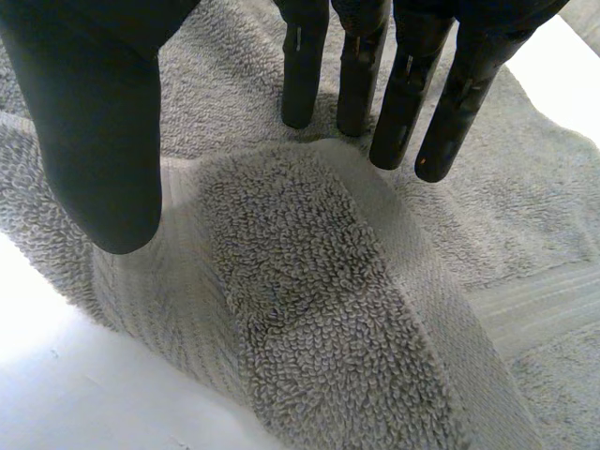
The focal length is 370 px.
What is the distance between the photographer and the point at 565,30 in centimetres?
55.0

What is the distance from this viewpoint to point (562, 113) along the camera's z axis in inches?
16.70
